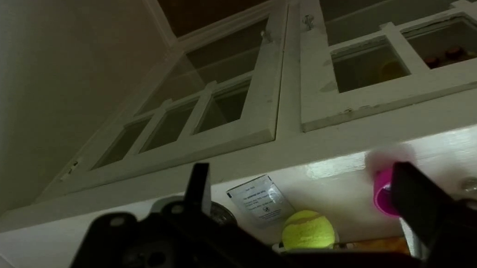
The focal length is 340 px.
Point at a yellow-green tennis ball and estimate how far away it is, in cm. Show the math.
Position in the image: (307, 232)
Endpoints: (282, 230), (333, 228)
Size in the image = sqrt((333 - 282)**2 + (230 - 228)**2) = 51 px
Real size ~ 6.3 cm
Depth = focal length * real size / size in the image = 340 * 6.3 / 51 = 42.0 cm
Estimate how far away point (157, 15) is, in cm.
139.2
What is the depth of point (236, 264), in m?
0.083
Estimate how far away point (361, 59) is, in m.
0.638
